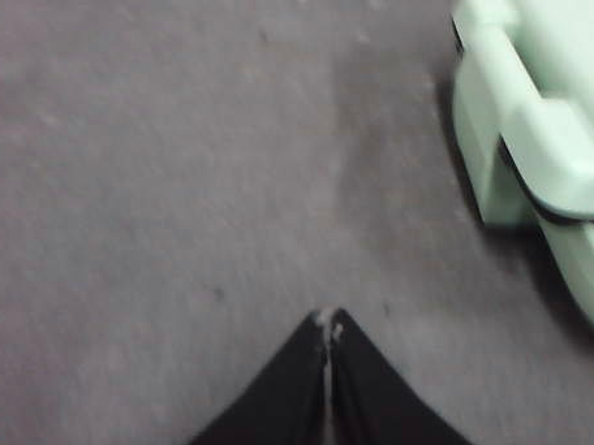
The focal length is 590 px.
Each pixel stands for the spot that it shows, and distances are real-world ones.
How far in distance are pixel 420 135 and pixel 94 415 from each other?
0.234m

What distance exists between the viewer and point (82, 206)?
29.3 cm

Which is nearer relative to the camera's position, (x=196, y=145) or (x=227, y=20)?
(x=196, y=145)

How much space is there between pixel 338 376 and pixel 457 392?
0.141 m

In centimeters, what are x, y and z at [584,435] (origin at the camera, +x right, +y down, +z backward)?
(10.6, 7.8, -21.8)

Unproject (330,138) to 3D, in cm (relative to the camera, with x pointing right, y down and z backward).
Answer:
(2.0, -5.0, -34.8)

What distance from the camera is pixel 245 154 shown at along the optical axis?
33.2 centimetres

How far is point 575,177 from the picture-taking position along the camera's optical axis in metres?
0.207

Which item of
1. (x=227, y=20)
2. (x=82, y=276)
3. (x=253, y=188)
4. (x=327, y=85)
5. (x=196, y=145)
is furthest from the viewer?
(x=227, y=20)

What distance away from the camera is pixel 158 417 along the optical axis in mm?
218

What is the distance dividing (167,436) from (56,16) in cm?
34.8

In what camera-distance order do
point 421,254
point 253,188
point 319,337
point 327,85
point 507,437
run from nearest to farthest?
point 319,337, point 507,437, point 421,254, point 253,188, point 327,85

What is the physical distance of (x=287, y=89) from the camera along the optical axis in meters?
0.386

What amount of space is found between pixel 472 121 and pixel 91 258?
0.634 ft

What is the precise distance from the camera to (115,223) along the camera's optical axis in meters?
0.286

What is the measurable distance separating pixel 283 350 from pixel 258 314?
0.151 m

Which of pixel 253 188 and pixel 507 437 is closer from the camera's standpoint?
pixel 507 437

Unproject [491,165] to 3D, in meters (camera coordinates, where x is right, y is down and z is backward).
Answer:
(0.090, -0.026, -0.268)

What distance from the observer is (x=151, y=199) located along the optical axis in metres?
0.300

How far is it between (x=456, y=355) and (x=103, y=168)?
0.199 m

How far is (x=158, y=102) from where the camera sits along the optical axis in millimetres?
364

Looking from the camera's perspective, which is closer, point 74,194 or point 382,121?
point 74,194

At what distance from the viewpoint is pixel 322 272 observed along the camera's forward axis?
0.270m
